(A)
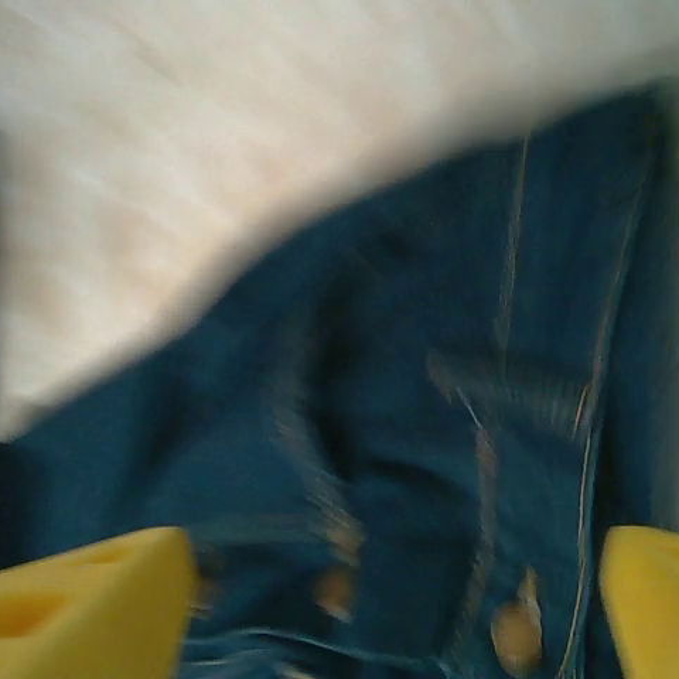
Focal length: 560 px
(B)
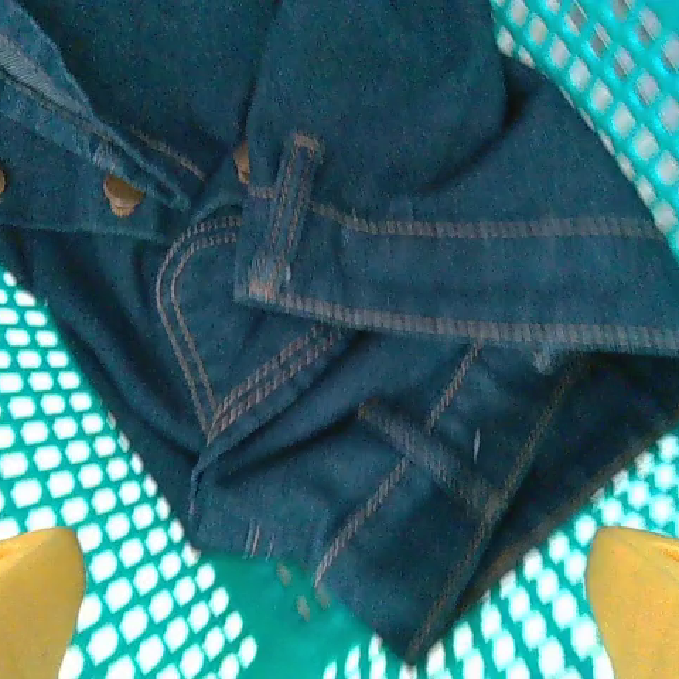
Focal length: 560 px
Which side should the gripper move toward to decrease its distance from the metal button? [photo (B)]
left
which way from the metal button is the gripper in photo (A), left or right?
left
